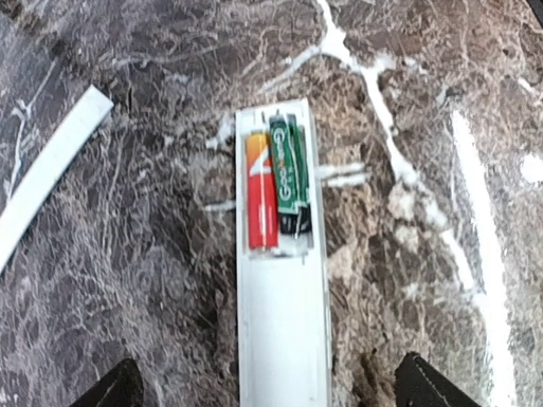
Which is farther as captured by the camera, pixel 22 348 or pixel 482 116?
pixel 22 348

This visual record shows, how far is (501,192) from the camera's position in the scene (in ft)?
0.407

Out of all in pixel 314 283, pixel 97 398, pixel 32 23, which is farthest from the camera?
pixel 32 23

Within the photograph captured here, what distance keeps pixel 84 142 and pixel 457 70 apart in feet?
0.655

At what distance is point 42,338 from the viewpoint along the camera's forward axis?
0.164 meters

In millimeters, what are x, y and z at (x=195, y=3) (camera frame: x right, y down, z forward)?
(-47, -124, 198)

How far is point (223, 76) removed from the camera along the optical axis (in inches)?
6.86

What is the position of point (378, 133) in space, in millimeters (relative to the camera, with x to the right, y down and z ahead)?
(44, -29, 144)

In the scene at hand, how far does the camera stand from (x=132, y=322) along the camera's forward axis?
0.498 feet

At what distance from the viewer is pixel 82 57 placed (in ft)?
0.709

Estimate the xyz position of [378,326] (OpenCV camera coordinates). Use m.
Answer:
(0.039, 0.045, 0.125)

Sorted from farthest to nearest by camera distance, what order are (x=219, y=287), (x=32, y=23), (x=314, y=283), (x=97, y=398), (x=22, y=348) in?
1. (x=32, y=23)
2. (x=22, y=348)
3. (x=219, y=287)
4. (x=314, y=283)
5. (x=97, y=398)

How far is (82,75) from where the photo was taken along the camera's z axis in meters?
0.210

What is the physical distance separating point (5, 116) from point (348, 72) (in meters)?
0.258

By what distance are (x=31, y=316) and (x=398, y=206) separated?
20.0 centimetres

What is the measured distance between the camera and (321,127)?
0.499 feet

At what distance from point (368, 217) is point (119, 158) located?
12.9 centimetres

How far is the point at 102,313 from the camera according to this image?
158 mm

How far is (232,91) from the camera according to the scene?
17.0cm

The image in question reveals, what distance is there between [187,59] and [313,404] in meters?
0.175

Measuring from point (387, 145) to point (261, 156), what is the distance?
53 millimetres

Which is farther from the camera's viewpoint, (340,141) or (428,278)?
(340,141)

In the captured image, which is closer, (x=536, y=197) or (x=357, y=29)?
(x=536, y=197)
